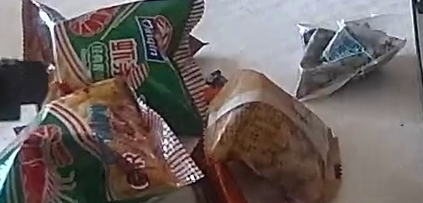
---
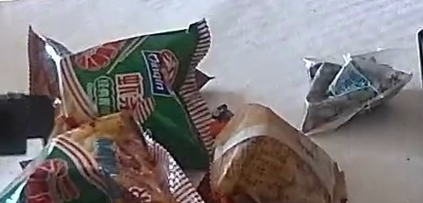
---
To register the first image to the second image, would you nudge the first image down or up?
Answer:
down
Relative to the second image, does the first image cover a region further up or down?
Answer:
down
